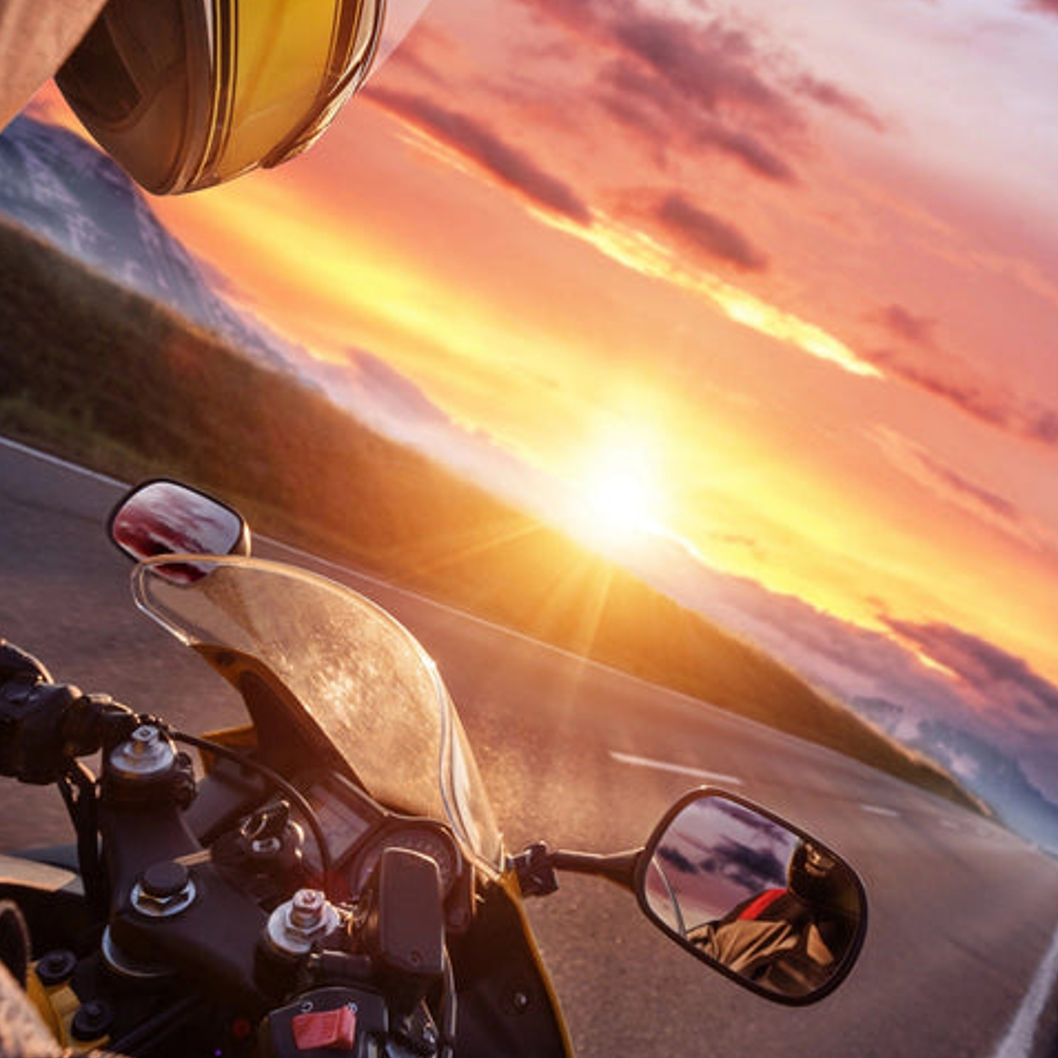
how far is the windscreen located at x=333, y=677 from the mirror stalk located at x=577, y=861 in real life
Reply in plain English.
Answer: The distance is about 204 mm.
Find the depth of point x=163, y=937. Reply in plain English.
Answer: Around 689 mm.
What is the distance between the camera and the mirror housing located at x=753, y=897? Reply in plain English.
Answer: Its depth is about 877 mm.
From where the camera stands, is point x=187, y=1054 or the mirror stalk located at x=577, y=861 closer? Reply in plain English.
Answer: Point x=187, y=1054 is the nearer one.
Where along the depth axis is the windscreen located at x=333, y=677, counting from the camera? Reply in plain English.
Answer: Around 876 mm.
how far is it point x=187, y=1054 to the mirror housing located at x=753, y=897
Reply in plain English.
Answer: 375 mm or so.
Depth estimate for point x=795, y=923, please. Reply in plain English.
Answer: It's about 859 mm away.
